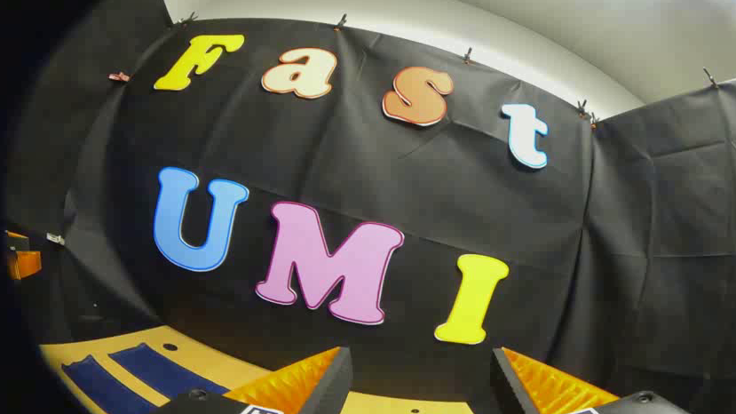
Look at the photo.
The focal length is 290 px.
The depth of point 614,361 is 18.5 inches.
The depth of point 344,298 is 30.7 inches.
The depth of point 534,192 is 33.2 inches.
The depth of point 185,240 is 30.8 inches.
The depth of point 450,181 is 33.7 inches.
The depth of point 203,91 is 34.3 inches.
